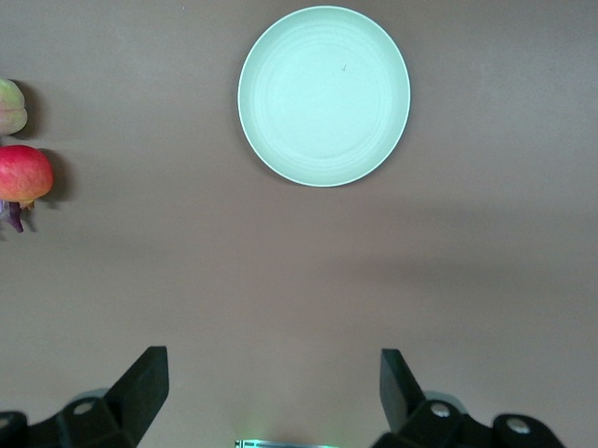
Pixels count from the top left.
Prompt: How far forward is the mint green plate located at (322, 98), measured from the fingertips along where the gripper points?
A) 21.3 cm
B) 58.0 cm
C) 35.1 cm
Response: C

Prompt: sideways + vertical offset from gripper axis to the mint green plate
A) right 4.3 cm and down 19.3 cm
B) left 4.3 cm and down 19.3 cm
C) right 4.3 cm and up 19.3 cm
D) left 4.3 cm and up 19.3 cm
Response: C

